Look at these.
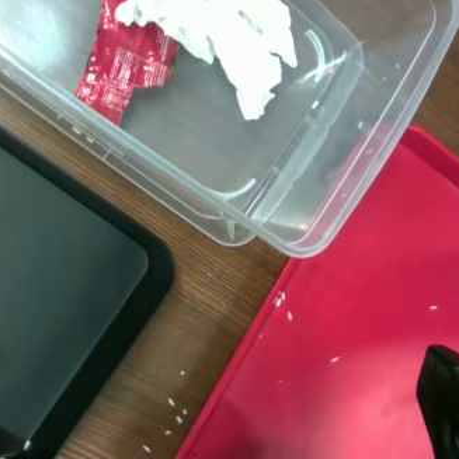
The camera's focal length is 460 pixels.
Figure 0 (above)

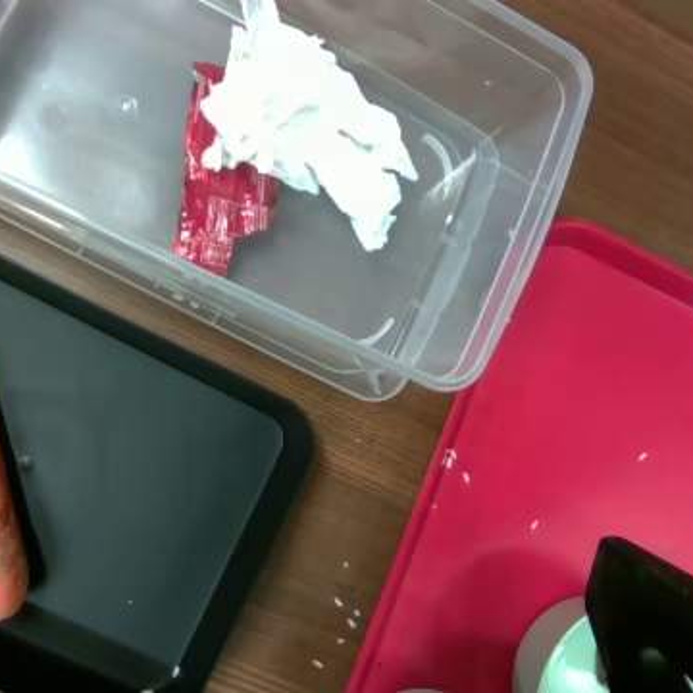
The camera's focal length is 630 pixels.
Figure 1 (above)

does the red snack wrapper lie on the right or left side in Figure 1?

left

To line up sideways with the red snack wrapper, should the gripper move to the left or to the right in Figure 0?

left

